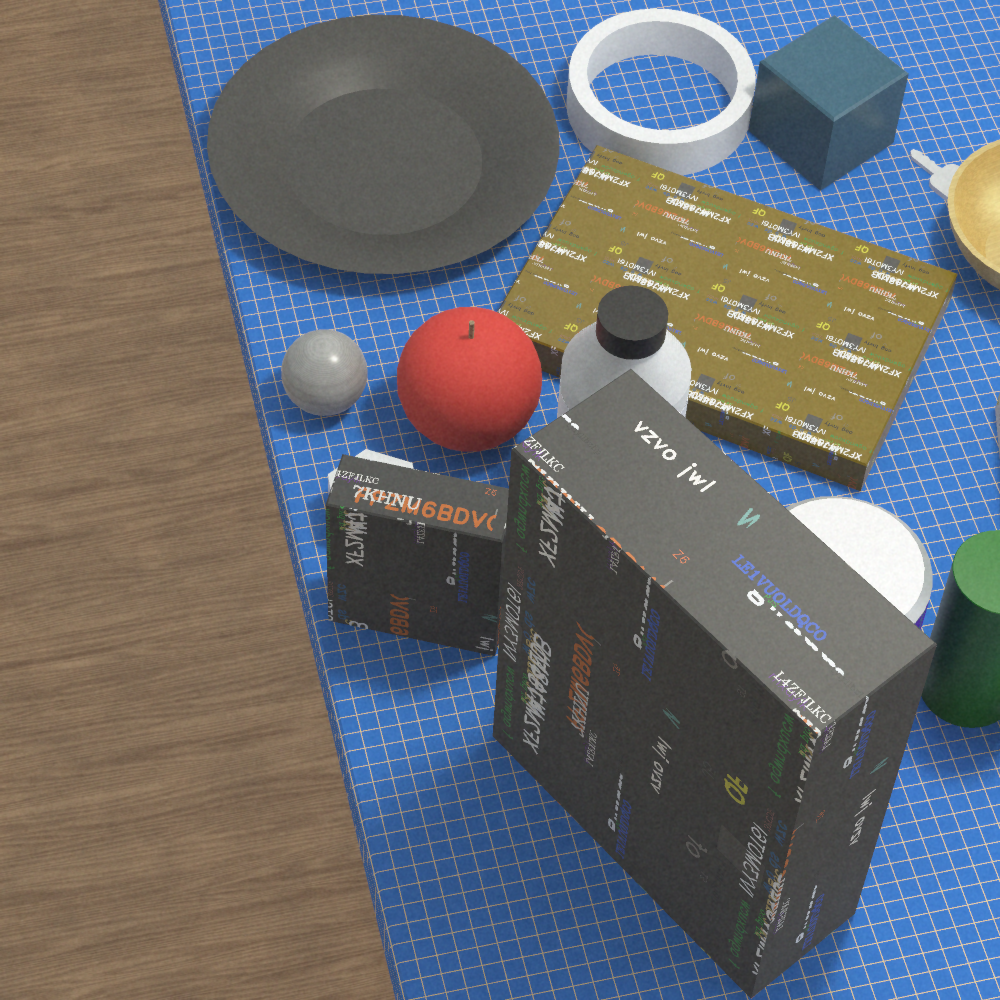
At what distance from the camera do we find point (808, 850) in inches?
40.65

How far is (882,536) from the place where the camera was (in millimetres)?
1118

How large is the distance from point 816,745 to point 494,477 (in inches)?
13.53

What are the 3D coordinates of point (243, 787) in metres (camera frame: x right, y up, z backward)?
(-0.207, -0.233, -2.231)

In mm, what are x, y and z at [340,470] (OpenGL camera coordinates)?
(-67, 12, -1154)

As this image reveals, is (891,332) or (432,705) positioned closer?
(432,705)

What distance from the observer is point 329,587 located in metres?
1.194

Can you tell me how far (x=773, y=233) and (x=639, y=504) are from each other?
0.361 meters

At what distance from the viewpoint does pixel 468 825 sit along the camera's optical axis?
45.63 inches

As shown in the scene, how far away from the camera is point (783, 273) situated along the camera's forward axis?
4.317ft

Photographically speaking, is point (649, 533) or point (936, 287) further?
point (936, 287)

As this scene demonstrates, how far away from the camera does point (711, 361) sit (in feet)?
4.208

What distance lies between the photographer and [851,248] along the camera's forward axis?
1.326 m

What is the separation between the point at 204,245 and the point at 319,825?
0.623m

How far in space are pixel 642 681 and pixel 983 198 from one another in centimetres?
42.9

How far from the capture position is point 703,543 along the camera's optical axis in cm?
99.4

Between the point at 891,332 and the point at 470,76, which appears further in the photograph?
the point at 470,76
